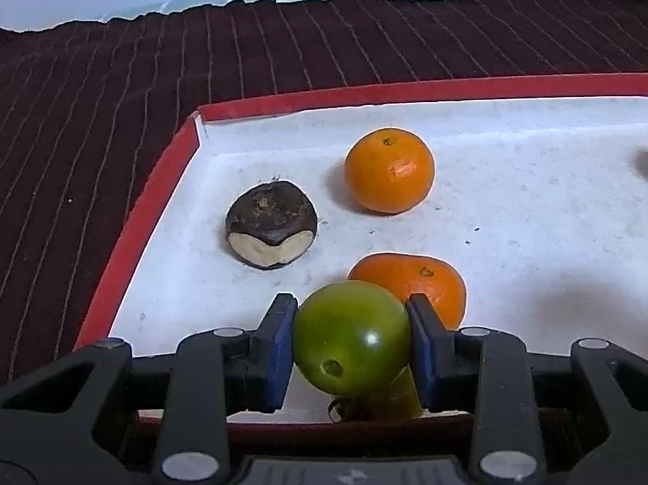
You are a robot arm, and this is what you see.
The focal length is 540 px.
- Does the orange at 390,170 have a width above 3 cm? (Y/N)
= Y
- What 3D move in camera directions (left/right, up/down, forward/back) takes the green round fruit at 349,334 to the position of the orange at 390,170? Report lengths in cm.
= right by 1.8, then up by 4.0, then forward by 12.1
